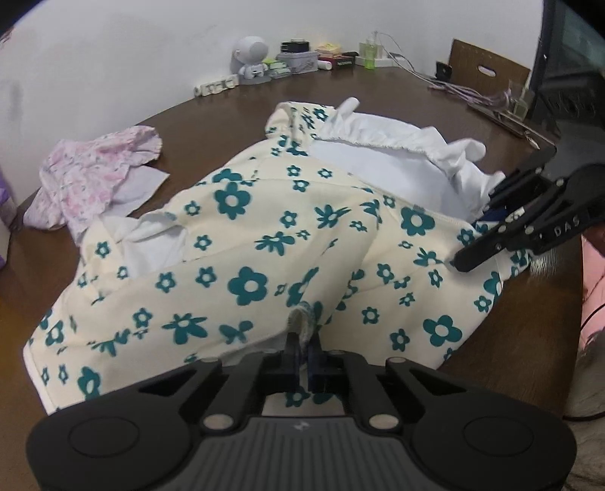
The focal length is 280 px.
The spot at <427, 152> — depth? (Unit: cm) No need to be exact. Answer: Estimated at 27 cm.
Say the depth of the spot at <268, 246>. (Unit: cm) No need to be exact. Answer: I'd estimate 22 cm.
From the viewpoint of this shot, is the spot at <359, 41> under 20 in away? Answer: no
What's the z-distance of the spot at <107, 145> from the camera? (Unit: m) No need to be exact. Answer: About 0.28 m from the camera.
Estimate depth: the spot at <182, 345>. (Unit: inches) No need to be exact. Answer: The spot at <182, 345> sits about 7 in away.
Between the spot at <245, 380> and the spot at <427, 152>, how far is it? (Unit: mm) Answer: It comes to 301 mm.
